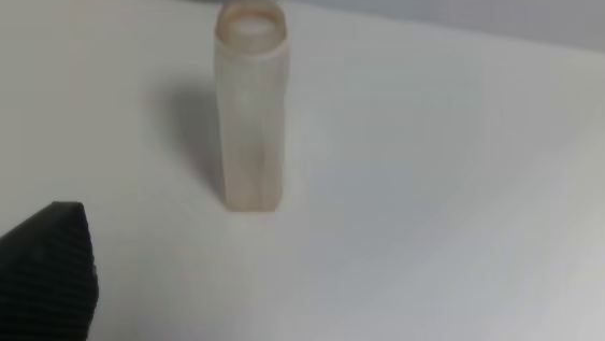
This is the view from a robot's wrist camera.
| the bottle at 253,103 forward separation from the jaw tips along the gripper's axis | 23 cm |
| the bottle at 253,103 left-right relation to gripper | left |
